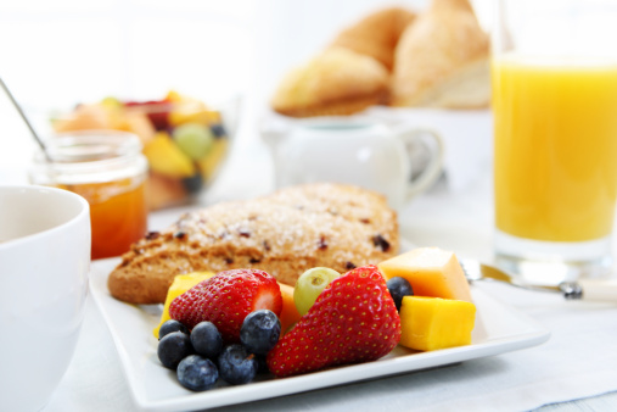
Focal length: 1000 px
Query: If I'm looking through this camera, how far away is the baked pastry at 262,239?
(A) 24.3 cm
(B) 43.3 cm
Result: (B) 43.3 cm
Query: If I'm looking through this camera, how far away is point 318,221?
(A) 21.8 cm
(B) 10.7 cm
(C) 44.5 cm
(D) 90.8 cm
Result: (C) 44.5 cm
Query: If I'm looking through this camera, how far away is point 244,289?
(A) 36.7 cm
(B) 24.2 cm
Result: (A) 36.7 cm
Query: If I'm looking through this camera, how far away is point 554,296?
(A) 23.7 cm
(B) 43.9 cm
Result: (B) 43.9 cm
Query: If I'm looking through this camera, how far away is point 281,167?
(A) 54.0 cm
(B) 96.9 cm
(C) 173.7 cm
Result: (A) 54.0 cm
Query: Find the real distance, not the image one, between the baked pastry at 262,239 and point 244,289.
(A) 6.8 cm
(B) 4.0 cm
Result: (A) 6.8 cm
